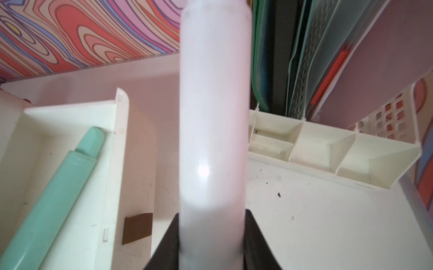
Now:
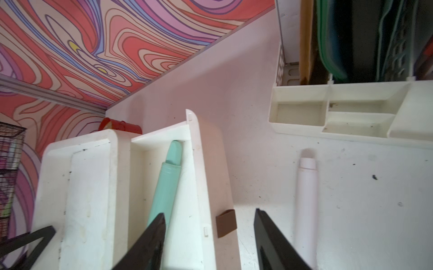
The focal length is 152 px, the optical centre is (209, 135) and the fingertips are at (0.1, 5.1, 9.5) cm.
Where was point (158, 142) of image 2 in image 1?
[70, 125]
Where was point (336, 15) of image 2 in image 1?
[264, 52]
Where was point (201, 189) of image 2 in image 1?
[114, 181]
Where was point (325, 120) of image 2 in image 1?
[250, 140]
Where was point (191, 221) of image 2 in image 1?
[93, 231]
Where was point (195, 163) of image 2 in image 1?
[114, 149]
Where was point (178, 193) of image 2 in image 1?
[82, 194]
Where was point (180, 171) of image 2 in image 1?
[93, 166]
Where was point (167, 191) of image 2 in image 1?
[66, 188]
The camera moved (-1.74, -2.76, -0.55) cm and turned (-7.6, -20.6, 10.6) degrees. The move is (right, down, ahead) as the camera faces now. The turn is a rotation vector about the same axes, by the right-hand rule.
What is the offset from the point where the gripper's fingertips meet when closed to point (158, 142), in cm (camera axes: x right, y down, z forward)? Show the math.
In image 1: (70, 125)
Lens distortion: small
Corrected for the turn = (70, 125) rotated by (7.6, 20.6, -10.6) degrees = (146, 125)
Parallax in y = 125 − 142 = -17 px
Pixels from centre = 125 − 135 = -10 px
Depth = (focal length × move down − pixels from centre × move ahead) / parallax = (152 × (-2.76) − (-10) × (-0.55)) / (-17) = (-419.52 − 5.5) / (-17) = -425.02 / (-17) = 25.0 cm
Right of the camera = (x − centre x) × depth / focal length = (158 − 209) × 25.0 / 152 = -8.4 cm
Down from the camera = (y − centre y) × depth / focal length = (142 − 135) × 25.0 / 152 = 1.2 cm
Offset = (right, down, depth) − fingertips = (-8.4, 1.2, 25.0) − (0.1, 5.1, 9.5) = (-8.5, -3.9, 15.5) cm
Would closing now pinch that exact spot? no
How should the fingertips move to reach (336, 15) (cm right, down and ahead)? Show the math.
In image 1: (264, 52)
Lens distortion: small
Corrected for the turn = (264, 52) rotated by (7.6, 20.6, -10.6) degrees = (323, -18)
Parallax in y = -18 − 15 = -33 px
Pixels from centre = -18 − 135 = -153 px
Depth = (focal length × move down − pixels from centre × move ahead) / parallax = (152 × (-2.76) − (-153) × (-0.55)) / (-33) = (-419.52 − 84.15) / (-33) = -503.67 / (-33) = 15.3 cm
Right of the camera ≈ 12.8 cm
Down from the camera ≈ -11.3 cm
Offset = (right, down, depth) − fingertips = (12.8, -11.3, 15.3) − (0.1, 5.1, 9.5) = (12.7, -16.4, 5.8) cm
Would closing now pinch that exact spot? no
